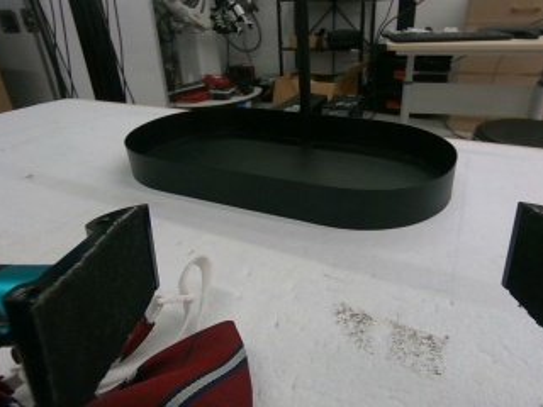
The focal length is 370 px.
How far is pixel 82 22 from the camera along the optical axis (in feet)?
4.327

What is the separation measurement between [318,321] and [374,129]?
0.235 m

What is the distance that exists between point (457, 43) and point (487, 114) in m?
0.620

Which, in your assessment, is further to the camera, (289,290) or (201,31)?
(201,31)

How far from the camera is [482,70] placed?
2124mm

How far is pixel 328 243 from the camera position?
0.229 m

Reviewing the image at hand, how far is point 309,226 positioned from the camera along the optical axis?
24.7cm

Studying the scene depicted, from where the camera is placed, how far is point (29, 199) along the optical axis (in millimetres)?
309

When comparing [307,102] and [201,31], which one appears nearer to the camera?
[307,102]

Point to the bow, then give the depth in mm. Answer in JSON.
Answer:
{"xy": [187, 375], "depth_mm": 132}

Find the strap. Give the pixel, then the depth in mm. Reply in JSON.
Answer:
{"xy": [189, 282], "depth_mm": 204}

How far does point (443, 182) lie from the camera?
240 millimetres

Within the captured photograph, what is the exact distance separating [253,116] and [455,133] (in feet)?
7.574

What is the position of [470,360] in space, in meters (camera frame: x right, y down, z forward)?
(0.083, 0.065, 0.148)

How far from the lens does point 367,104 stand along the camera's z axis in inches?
109.91

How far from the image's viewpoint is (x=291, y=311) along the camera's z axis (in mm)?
180

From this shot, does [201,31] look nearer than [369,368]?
No

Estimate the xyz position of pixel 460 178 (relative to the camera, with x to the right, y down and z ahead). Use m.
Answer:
(0.159, -0.021, 0.300)

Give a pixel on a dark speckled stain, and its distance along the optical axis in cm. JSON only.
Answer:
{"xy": [392, 333], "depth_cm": 16.3}

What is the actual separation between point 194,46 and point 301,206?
10.401ft
